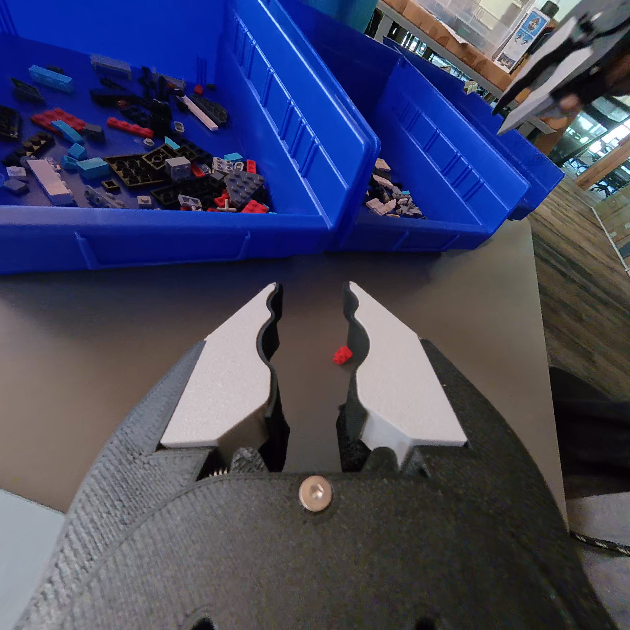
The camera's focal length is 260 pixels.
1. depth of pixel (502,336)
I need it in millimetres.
297 millimetres
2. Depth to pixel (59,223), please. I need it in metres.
0.111 metres
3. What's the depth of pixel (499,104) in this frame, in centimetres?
37.9 centimetres
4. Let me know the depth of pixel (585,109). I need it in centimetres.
146.3 centimetres
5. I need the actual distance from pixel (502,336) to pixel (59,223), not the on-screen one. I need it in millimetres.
374 millimetres
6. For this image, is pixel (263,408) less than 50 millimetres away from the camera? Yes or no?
no
